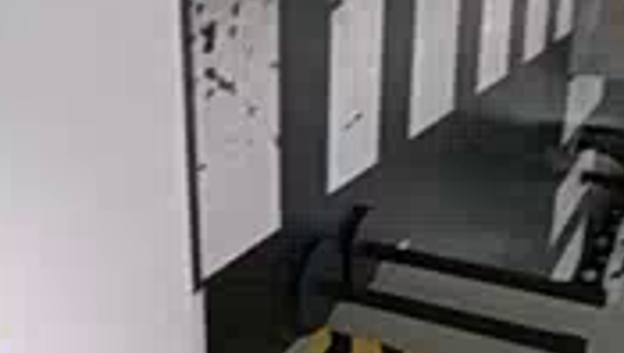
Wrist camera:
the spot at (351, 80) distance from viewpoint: 8.6 feet
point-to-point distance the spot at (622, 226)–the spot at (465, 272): 22.3 feet
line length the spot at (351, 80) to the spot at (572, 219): 18.0 feet
